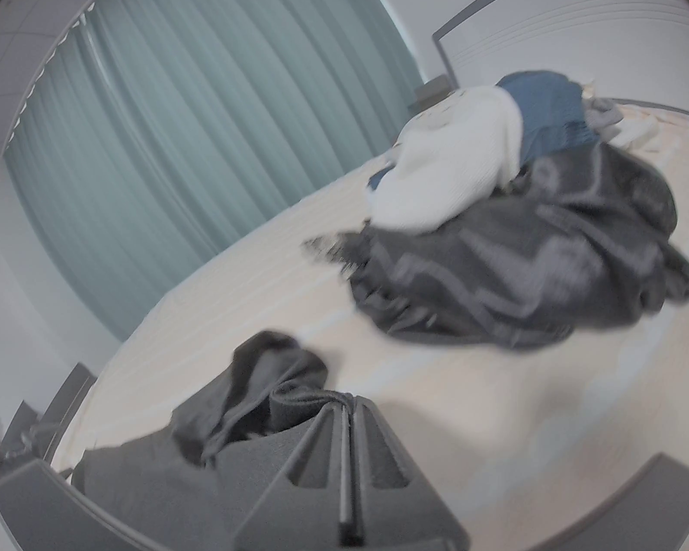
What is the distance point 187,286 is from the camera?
32.65 inches

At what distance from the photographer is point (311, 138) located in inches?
47.18

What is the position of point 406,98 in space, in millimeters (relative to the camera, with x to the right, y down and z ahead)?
(380, -1092, 1149)

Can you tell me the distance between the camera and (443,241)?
5.43 inches

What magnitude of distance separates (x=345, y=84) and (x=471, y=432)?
60.80 inches

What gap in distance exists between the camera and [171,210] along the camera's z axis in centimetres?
124.7

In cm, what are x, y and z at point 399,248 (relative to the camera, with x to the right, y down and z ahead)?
(3.4, -1.6, 13.6)

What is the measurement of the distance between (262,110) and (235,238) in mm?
824

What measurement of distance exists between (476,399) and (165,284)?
6.649 ft

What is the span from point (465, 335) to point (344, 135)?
140.3cm

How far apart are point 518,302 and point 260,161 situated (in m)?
1.447

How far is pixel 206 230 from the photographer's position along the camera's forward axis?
4.441 ft

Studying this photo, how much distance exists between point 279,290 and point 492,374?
0.263 meters

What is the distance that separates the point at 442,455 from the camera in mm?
76

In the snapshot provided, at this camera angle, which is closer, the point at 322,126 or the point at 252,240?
the point at 252,240

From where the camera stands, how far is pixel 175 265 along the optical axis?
1.424 metres

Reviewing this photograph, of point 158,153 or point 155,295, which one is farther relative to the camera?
point 155,295

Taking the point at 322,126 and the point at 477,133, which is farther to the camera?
the point at 322,126

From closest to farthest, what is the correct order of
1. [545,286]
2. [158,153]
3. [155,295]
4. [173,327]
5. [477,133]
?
[545,286] → [477,133] → [173,327] → [158,153] → [155,295]

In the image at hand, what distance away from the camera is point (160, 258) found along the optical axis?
1.380m

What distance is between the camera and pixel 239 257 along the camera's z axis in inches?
26.72

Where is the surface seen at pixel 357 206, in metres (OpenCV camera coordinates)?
(0.025, -0.136, 0.433)

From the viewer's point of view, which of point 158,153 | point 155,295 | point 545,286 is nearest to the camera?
point 545,286
